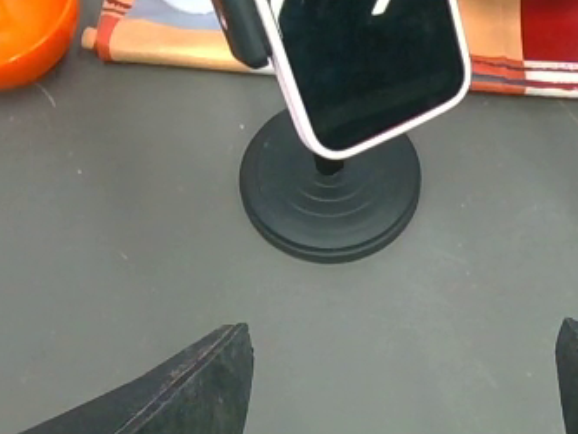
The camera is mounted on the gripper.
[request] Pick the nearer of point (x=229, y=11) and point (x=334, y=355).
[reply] Point (x=229, y=11).
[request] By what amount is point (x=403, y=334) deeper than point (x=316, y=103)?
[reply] 5.2in.
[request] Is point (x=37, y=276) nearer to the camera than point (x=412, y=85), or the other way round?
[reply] Point (x=412, y=85).
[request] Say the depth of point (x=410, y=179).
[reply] 16.3in.
